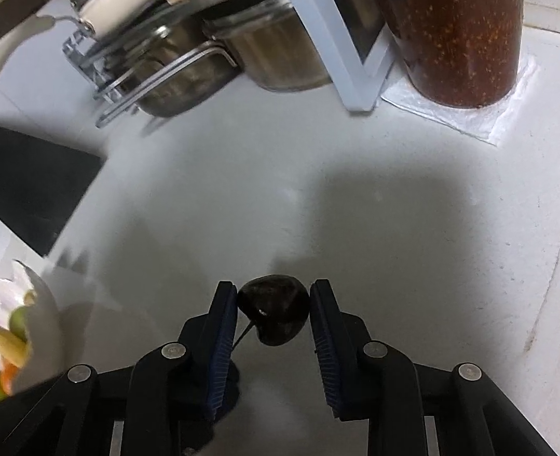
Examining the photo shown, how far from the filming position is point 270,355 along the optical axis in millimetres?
165

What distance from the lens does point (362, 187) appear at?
19.0 centimetres

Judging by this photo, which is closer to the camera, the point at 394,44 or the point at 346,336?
the point at 346,336

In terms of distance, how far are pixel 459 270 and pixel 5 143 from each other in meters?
0.468

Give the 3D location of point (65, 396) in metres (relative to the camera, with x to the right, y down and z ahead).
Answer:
(-0.050, 0.041, 0.055)

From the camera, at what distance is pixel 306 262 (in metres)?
0.184

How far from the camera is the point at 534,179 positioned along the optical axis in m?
0.136

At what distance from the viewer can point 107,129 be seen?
0.460 meters

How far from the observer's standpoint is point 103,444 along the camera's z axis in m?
0.056

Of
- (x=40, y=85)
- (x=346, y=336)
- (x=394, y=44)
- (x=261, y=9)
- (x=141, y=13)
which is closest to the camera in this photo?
(x=346, y=336)

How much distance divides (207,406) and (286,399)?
95mm

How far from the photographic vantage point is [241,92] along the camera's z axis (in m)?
0.317

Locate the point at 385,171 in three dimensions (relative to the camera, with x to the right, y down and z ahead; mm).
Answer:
(66, -34, 188)

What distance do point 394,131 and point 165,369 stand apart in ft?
0.635

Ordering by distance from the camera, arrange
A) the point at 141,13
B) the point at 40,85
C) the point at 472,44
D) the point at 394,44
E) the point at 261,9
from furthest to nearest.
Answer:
the point at 40,85, the point at 141,13, the point at 394,44, the point at 261,9, the point at 472,44

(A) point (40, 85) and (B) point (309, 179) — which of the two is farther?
(A) point (40, 85)

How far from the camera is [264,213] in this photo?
217 millimetres

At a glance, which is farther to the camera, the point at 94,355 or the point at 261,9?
the point at 94,355

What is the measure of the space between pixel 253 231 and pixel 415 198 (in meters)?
0.106

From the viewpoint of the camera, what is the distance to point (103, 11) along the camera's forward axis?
239 mm

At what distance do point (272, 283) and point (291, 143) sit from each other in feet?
0.488

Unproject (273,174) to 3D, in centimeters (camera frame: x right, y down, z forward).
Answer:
(-0.5, -3.9, 23.2)

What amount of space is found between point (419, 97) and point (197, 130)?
22.3 centimetres
